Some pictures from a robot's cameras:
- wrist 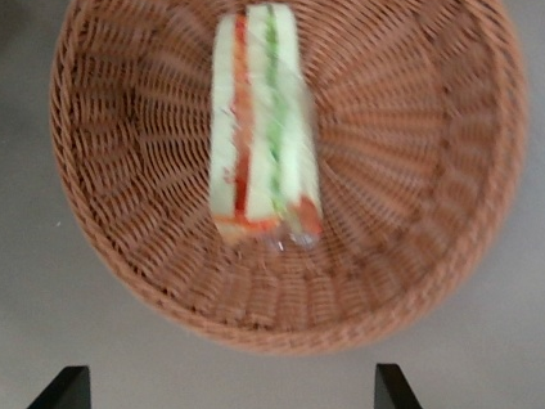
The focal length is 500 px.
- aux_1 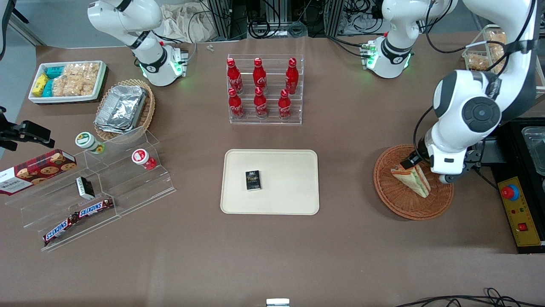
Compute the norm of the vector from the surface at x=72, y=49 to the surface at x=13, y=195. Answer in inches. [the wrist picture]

6.1 inches

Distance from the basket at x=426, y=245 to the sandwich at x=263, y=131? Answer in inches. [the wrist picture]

5.5 inches

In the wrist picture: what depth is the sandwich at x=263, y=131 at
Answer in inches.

10.0 inches

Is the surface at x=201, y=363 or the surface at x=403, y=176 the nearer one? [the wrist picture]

the surface at x=403, y=176

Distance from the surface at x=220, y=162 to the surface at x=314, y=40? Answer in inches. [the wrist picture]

4.9 inches

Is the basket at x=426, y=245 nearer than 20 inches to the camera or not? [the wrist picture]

yes

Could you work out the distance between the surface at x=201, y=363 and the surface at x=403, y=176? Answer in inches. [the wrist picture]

8.6 inches

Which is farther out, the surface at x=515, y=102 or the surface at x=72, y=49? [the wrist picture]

the surface at x=72, y=49

